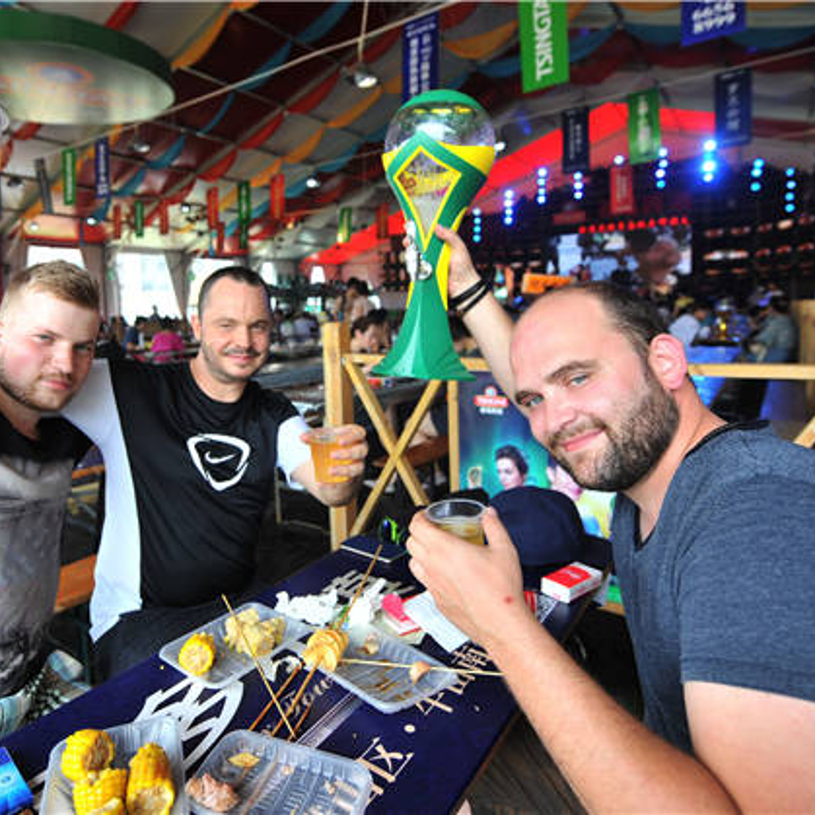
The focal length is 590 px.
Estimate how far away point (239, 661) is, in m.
1.458
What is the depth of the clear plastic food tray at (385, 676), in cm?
134.8
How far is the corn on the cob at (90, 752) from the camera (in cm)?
104.6
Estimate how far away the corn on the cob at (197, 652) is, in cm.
138.2
